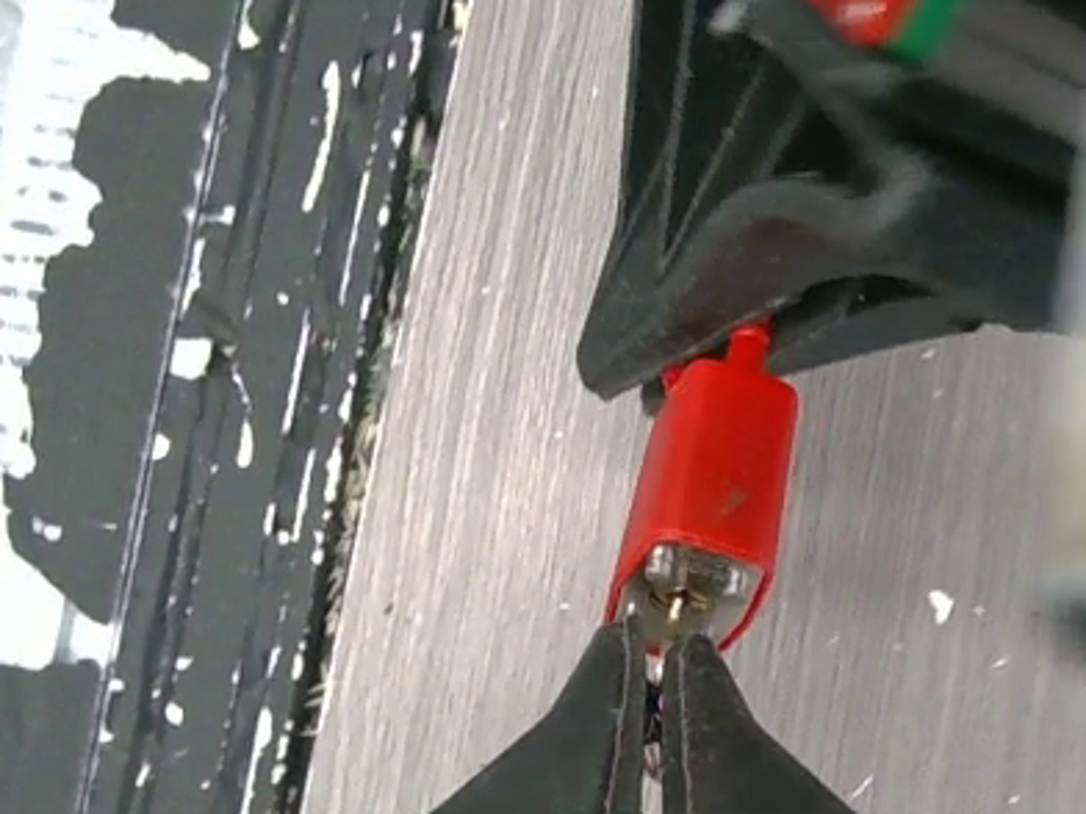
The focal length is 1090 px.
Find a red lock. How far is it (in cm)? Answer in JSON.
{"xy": [707, 508], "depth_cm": 14.1}
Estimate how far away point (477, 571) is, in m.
0.352
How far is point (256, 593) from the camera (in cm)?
34.8
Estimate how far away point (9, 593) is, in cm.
34.3
